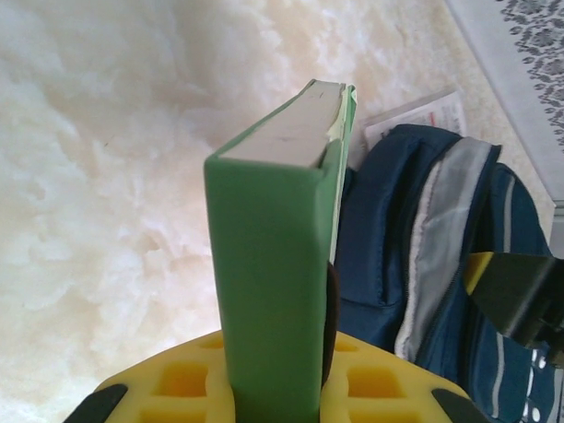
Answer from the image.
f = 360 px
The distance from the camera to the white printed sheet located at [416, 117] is 41 centimetres.
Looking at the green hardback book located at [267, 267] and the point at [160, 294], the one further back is the point at [160, 294].
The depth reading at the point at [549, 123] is 63 centimetres.
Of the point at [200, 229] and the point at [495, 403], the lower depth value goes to the point at [200, 229].
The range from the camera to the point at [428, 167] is 31 centimetres.
